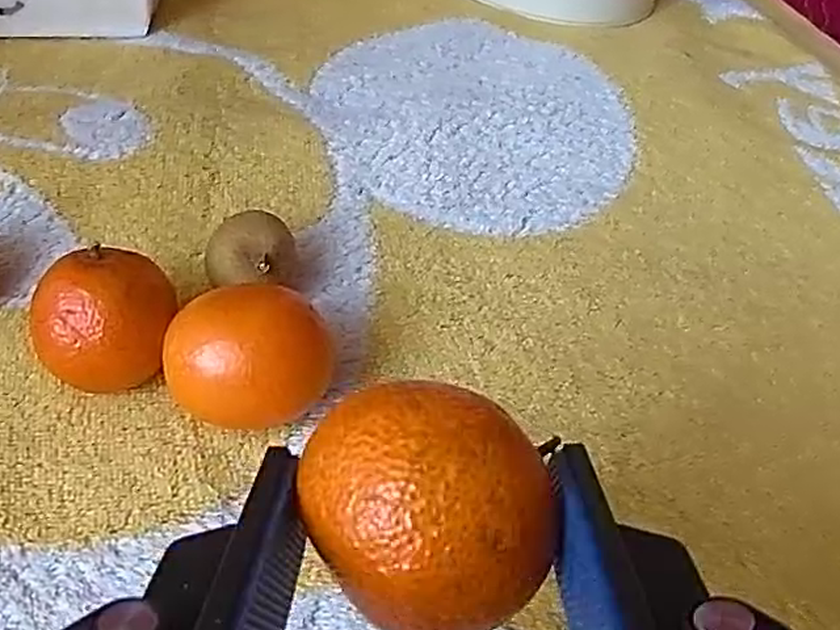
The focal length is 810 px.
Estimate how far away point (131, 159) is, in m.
0.266
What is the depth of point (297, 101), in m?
0.312
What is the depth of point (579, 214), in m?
0.277
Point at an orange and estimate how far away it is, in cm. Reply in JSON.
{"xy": [421, 487], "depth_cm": 9.8}
